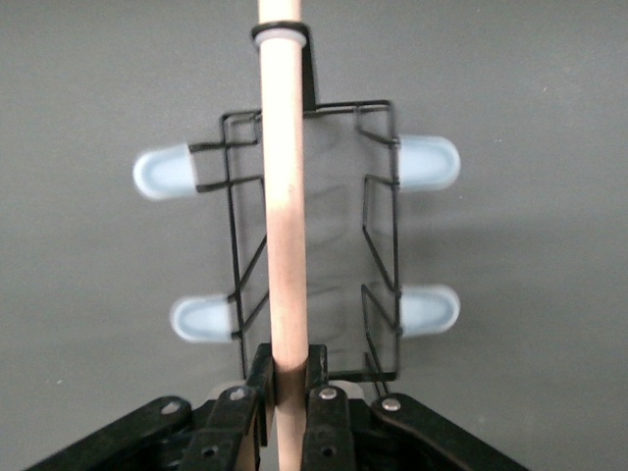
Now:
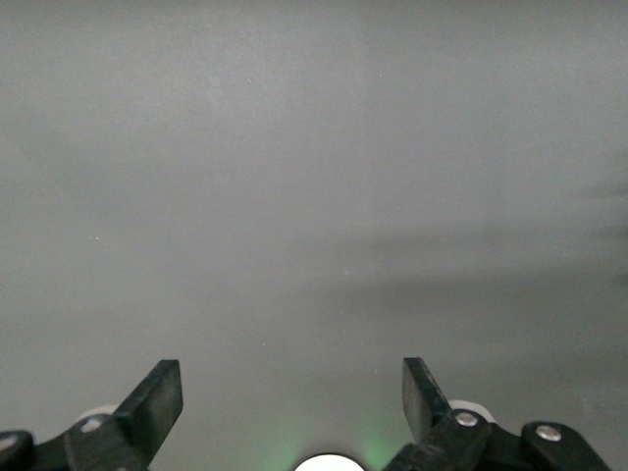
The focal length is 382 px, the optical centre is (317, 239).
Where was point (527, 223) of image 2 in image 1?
out of view
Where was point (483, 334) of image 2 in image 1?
out of view
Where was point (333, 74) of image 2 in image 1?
[460, 90]
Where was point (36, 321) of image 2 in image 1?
out of view
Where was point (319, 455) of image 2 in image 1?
out of view
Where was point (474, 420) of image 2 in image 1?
on the gripper
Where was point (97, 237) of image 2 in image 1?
[55, 381]
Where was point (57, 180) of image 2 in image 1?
out of view
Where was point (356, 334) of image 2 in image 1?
out of view
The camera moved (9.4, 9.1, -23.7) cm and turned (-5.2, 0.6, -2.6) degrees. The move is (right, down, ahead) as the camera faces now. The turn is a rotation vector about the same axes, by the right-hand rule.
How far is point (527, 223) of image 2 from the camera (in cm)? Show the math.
In image 1: out of view, so can't triangulate
Depth by eye ≈ 57.5 cm
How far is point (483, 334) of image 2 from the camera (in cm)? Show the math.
In image 1: out of view, so can't triangulate
Depth by eye ≈ 62.1 cm
